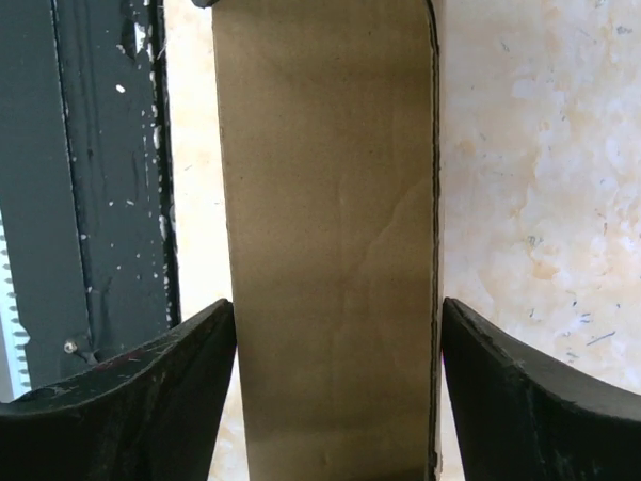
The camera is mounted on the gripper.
In this image, the depth of pixel <378, 473> is roughly 140 mm.
The camera is separated from pixel <430, 36> by 117 mm.
The estimated depth of pixel <59, 414> from the camera is 64 mm.
The z-distance from the camera to pixel <309, 254> is 128 mm.
Pixel <394, 288> is at a depth of 130 mm.
